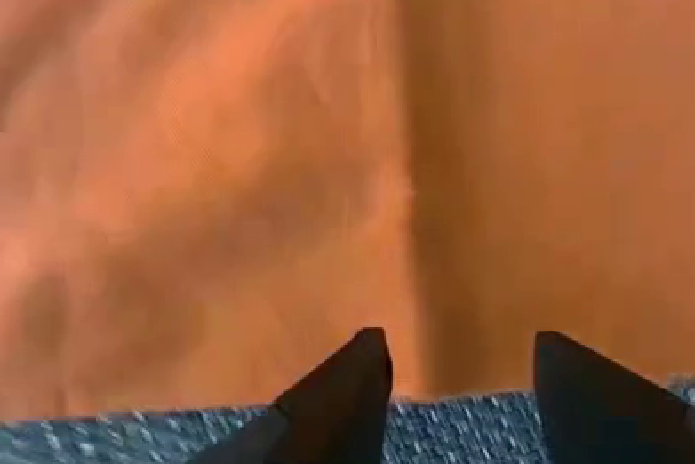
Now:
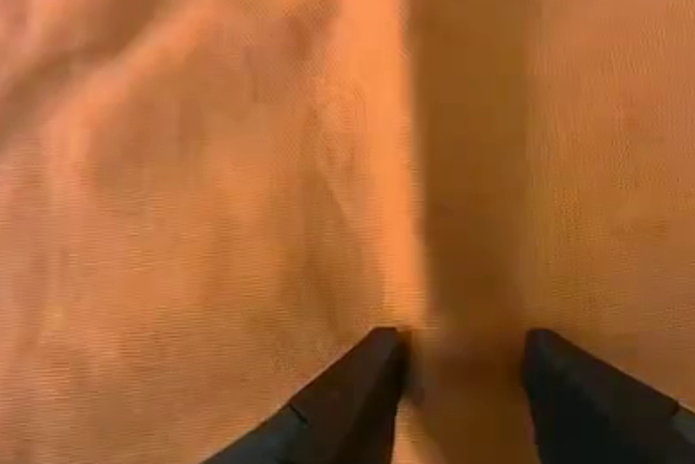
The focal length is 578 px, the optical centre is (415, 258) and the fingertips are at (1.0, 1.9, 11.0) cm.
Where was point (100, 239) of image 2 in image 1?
[121, 136]
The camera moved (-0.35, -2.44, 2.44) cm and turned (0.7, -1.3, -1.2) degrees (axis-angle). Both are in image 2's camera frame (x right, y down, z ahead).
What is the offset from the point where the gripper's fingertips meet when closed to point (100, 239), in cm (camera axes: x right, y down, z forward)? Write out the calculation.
In image 1: (121, 136)
Lens distortion: small
Corrected for the turn = (121, 136) rotated by (-0.7, 1.3, 1.2) degrees = (141, 139)
Parallax in y = 139 - 239 = -100 px
Pixels from centre = 139 - 258 = -119 px
Depth = (focal length * move down - pixels from centre * move ahead) / parallax = (578 * (-2.44) - (-119) * 2.44) / (-100) = (-1410.32 - (-290.36)) / (-100) = -1119.96 / (-100) = 11.2 cm
Right of the camera = (x - centre x) * depth / focal length = (100 - 415) * 11.2 / 578 = -6.1 cm
Down from the camera = (y - centre y) * depth / focal length = (239 - 258) * 11.2 / 578 = -0.4 cm
From the fingertips = (right, down, depth) - fingertips = (-6.1, -0.4, 11.2) - (1.0, 1.9, 11.0) = (-7.1, -2.3, 0.2) cm
Is that point where the fingertips would close? no
